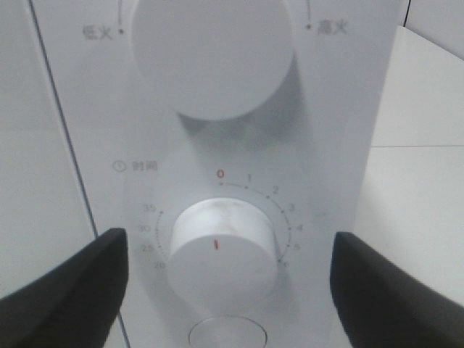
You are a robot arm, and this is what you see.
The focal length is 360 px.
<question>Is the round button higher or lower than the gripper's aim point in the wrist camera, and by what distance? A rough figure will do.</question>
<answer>6 centimetres down</answer>
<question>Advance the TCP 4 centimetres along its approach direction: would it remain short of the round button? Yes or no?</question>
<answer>no</answer>
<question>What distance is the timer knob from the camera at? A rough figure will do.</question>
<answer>11 centimetres</answer>
